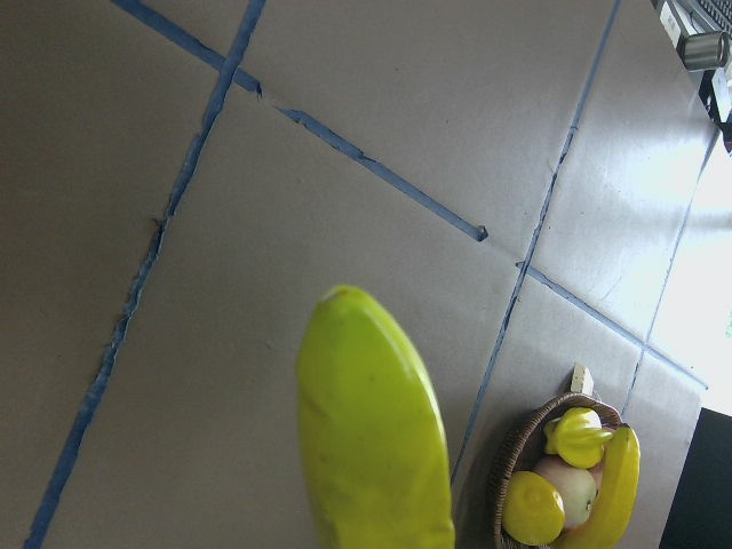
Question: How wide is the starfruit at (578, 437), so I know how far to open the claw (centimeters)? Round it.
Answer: 7 cm

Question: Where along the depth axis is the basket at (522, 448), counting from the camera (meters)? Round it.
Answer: 0.59 m

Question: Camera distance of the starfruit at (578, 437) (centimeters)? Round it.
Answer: 64 cm

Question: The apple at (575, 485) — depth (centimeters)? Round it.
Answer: 63 cm

